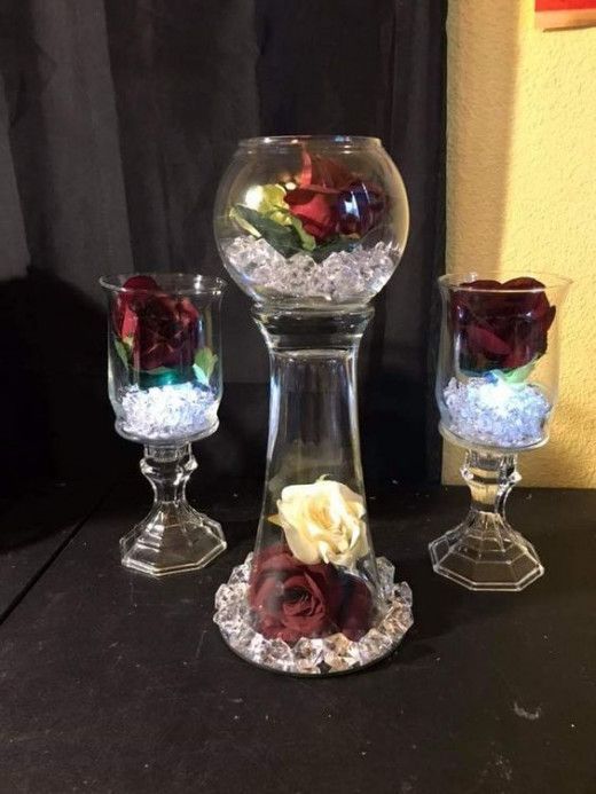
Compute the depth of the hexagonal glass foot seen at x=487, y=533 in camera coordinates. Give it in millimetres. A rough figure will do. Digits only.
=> 806
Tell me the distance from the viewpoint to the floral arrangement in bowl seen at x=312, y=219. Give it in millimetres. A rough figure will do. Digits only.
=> 631
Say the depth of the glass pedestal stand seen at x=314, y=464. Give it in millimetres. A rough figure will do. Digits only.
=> 704
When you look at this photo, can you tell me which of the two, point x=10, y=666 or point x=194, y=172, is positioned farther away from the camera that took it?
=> point x=194, y=172
